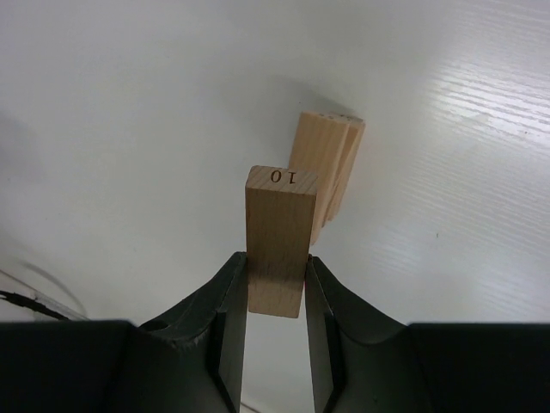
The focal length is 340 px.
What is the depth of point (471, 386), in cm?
2.9
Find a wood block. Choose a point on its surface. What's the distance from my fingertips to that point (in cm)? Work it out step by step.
Where the fingertips would meet: at (274, 260), depth ≈ 14.9 cm
Wood block: at (281, 195), depth ≈ 11.2 cm
Forward = object depth - fingertip depth = 11.2 - 14.9 = -3.7 cm
Right of the fingertips ≈ 0.3 cm
Down from the fingertips ≈ -2.7 cm
Total distance = sqrt(forward^2 + right^2 + down^2) = sqrt((-3.7)^2 + 0.3^2 + (-2.7)^2) = 4.6 cm
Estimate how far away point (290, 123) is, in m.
0.28
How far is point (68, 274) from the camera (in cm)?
46.2
